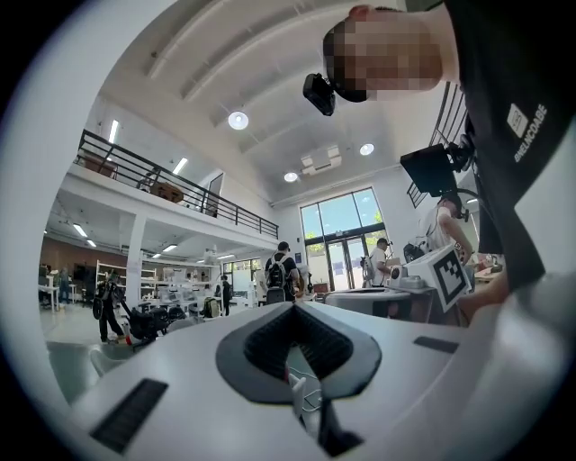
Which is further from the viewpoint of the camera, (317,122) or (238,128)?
(317,122)

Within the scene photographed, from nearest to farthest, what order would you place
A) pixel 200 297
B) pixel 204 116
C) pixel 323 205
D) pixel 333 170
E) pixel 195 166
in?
pixel 200 297, pixel 204 116, pixel 195 166, pixel 333 170, pixel 323 205

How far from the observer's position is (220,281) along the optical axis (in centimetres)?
325.6

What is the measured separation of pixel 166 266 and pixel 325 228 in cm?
520.1

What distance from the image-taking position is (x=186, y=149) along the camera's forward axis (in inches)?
120.99

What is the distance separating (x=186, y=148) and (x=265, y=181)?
312.8 cm

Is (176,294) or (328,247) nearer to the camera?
(176,294)

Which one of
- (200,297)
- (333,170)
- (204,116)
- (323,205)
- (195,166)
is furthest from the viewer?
(323,205)

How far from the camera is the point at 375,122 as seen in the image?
307.4 centimetres

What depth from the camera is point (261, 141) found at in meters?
3.783

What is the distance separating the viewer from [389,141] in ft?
11.792

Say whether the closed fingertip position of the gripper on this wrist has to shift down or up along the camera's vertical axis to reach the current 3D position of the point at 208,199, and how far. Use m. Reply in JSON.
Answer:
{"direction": "up", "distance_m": 1.003}

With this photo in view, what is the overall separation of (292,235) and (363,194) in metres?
3.357

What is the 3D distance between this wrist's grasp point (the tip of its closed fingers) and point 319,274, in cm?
536.7

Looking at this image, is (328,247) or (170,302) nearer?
(170,302)

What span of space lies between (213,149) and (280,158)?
87.35 inches

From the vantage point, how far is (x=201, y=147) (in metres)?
3.218

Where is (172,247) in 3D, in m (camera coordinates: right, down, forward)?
(-3.775, 0.467, 3.571)

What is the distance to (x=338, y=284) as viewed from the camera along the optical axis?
15.473 feet

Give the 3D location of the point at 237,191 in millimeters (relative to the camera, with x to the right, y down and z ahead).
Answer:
(-1876, -1469, 4551)

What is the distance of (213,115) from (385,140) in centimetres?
548.8

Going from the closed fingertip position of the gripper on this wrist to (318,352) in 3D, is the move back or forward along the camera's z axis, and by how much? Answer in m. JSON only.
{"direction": "back", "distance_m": 0.040}

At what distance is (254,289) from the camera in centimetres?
530.5

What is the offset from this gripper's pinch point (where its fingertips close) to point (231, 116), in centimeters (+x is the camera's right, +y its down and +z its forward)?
(-138.0, -279.3, 238.4)

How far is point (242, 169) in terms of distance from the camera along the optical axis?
4.508m

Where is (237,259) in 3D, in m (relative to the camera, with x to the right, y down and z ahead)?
(-2.403, 1.236, 5.908)

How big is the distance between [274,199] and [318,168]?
2350 mm
